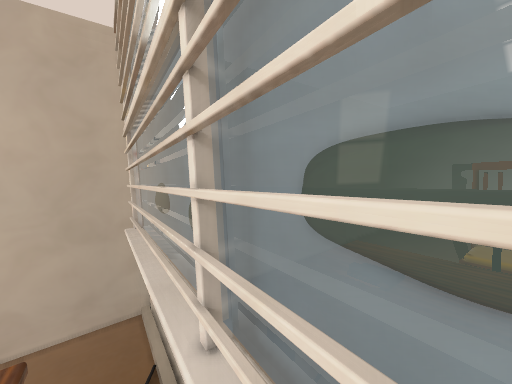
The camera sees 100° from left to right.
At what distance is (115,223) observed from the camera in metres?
2.003

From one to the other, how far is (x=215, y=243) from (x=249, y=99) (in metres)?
0.301

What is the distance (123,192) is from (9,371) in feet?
5.122

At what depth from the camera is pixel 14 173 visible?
1627 mm

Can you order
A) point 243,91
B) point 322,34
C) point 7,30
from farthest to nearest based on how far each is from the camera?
point 7,30 > point 243,91 > point 322,34

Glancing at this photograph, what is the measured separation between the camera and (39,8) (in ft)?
5.492

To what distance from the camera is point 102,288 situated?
1962mm

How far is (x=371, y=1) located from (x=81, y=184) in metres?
2.332

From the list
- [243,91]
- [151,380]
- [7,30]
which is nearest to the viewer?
[243,91]

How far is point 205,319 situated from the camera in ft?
1.286

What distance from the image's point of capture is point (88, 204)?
1.885m

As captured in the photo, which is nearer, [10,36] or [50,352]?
[10,36]

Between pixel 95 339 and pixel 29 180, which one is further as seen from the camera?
pixel 95 339

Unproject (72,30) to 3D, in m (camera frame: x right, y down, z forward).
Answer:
(-1.515, -1.333, 1.788)

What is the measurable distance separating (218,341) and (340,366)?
247mm

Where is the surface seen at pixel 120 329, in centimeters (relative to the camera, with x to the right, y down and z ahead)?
(-121.5, 123.3, 194.1)

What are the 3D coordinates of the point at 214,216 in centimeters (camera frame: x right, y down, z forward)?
(-8.4, 5.0, 44.0)

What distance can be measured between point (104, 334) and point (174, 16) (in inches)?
96.38

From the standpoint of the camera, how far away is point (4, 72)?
158.2 centimetres

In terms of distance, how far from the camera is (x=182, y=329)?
51.1cm

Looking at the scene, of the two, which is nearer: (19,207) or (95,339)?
(19,207)

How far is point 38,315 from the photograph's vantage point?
1.727m

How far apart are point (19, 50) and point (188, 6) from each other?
2.175 meters
